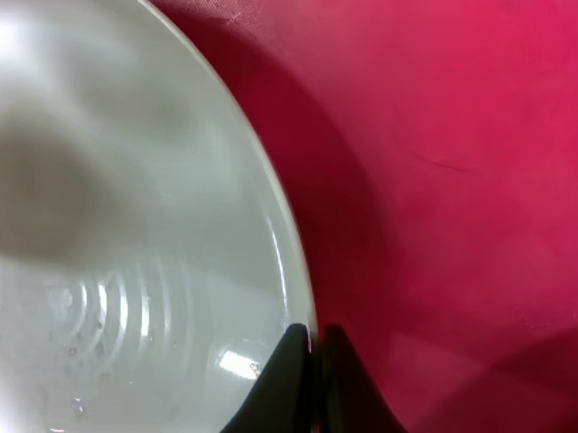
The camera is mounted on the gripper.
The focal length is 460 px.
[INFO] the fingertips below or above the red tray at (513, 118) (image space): Below.
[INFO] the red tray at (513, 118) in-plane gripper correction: 4.1 cm to the right and 4.2 cm up.
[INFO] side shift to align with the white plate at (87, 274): 6.5 cm to the left.
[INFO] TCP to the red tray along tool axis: 2.1 cm.
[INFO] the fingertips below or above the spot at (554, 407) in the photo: Above.
